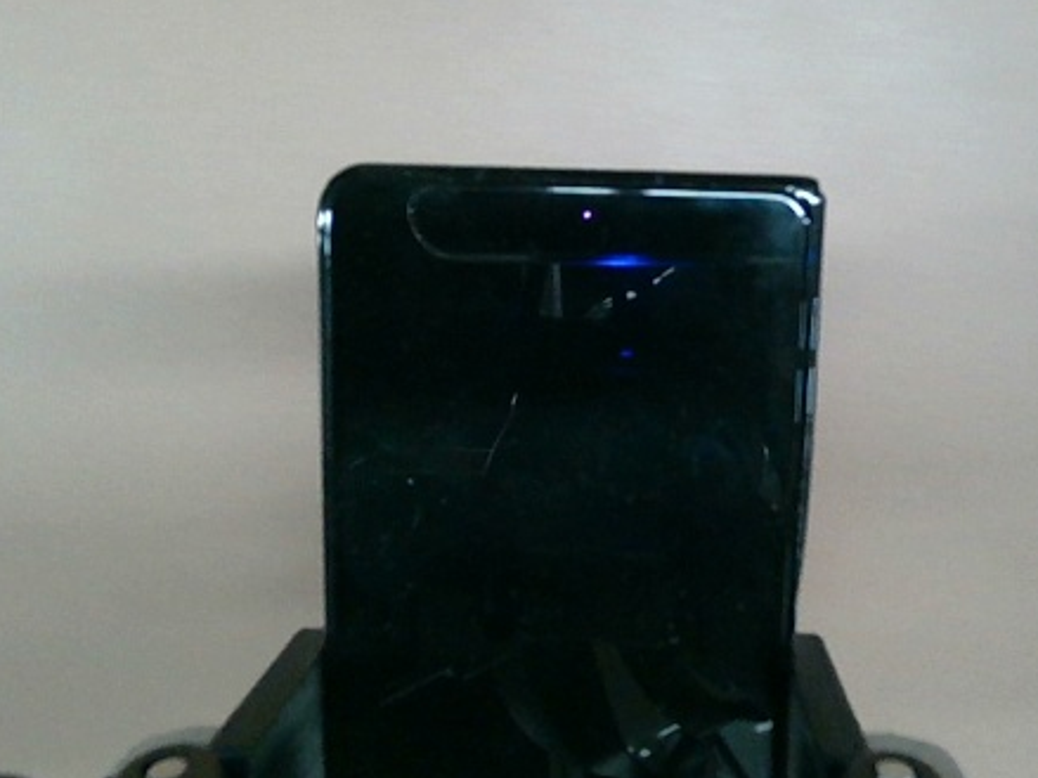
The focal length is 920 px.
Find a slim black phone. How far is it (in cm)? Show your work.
Pixel: (568, 353)
Opposite edges: (327, 528), (802, 531)
Span in the image = sqrt((802 - 327)^2 + (531 - 528)^2) = 475 px
Actual span ≈ 6.9 cm
Distance = focal length * actual span / span in the image = 920 * 6.9 / 475 = 13.4 cm
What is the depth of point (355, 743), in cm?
13.7
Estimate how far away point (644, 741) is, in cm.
13.5
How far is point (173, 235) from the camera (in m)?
0.285
